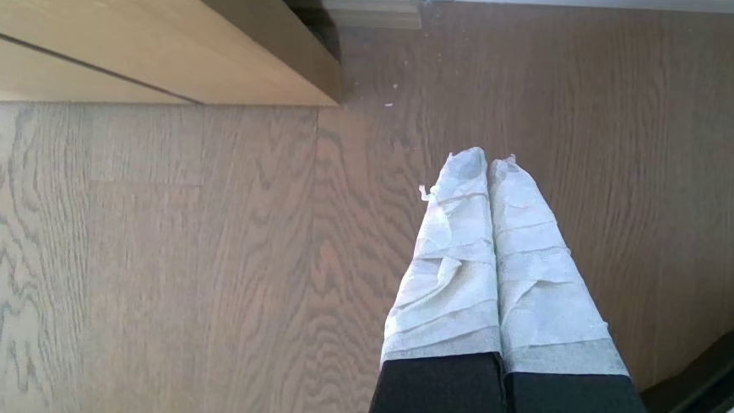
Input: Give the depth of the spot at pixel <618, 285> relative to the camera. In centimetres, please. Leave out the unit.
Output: 59.1
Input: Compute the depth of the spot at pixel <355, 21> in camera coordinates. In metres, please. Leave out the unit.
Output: 0.610
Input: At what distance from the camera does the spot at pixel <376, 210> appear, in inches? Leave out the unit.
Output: 24.7
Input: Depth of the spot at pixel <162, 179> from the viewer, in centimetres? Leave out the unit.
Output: 66.1
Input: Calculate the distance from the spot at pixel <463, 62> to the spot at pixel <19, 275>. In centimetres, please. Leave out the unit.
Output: 57.3
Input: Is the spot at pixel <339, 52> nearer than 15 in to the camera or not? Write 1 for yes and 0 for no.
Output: 0
